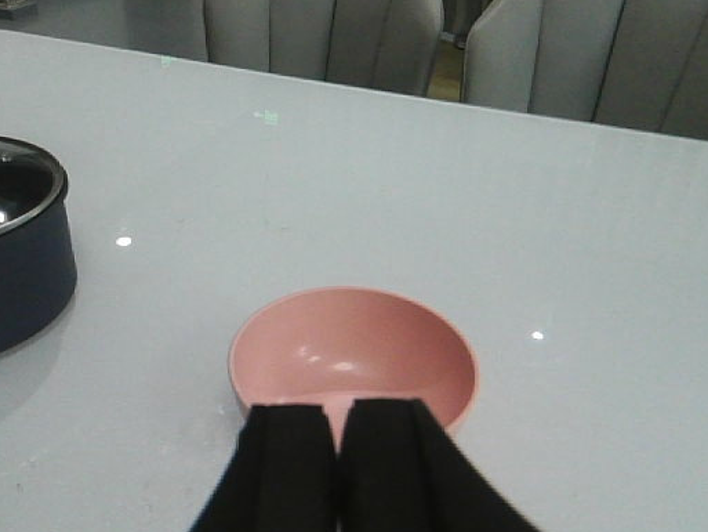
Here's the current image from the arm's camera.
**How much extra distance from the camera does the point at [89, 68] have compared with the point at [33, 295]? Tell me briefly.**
The point at [89, 68] is farther from the camera than the point at [33, 295] by 49.5 cm.

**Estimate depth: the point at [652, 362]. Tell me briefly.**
Relative to the camera, the point at [652, 362] sits at a depth of 47.5 cm.

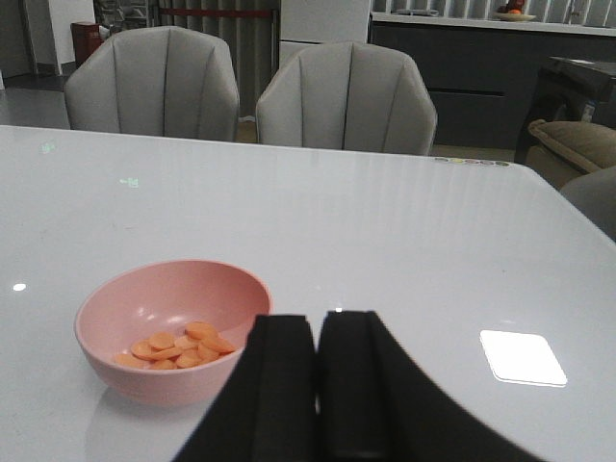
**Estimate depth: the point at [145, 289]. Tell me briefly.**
Relative to the camera, the point at [145, 289] sits at a depth of 38.9 cm.

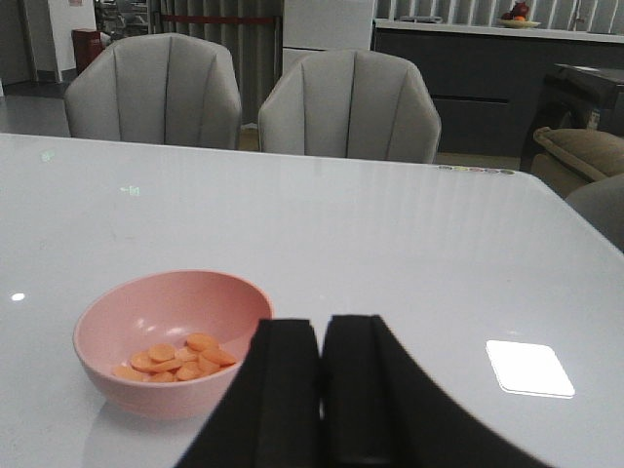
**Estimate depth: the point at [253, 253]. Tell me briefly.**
Relative to the camera, the point at [253, 253] sits at a depth of 55.5 cm.

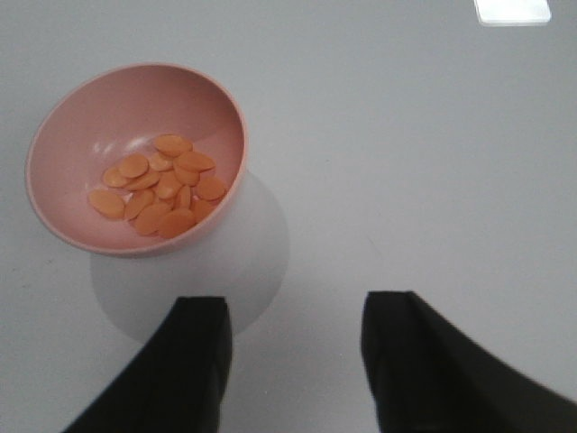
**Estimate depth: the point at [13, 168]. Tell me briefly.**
Relative to the camera, the point at [13, 168] sits at a depth of 33.9 cm.

